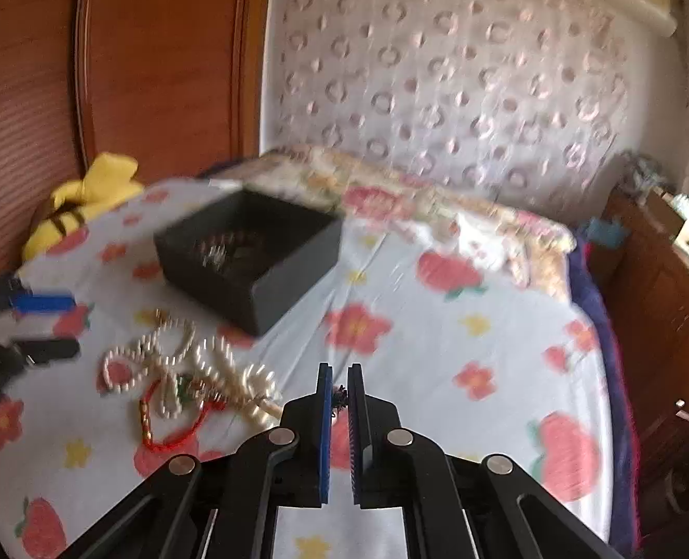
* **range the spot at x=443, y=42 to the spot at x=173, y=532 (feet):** 7.0
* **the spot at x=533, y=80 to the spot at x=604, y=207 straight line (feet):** 3.0
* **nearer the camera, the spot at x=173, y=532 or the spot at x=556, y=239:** spot at x=173, y=532
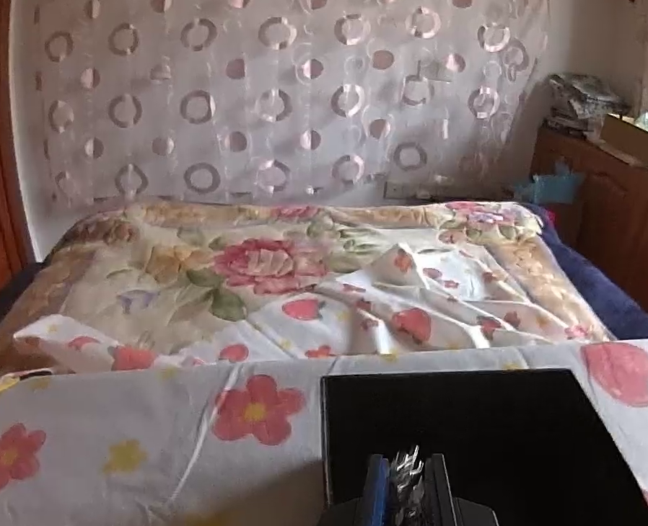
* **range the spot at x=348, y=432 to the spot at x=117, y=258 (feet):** 3.1
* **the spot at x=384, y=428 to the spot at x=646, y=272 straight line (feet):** 5.3
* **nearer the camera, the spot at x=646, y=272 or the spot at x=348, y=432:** spot at x=348, y=432
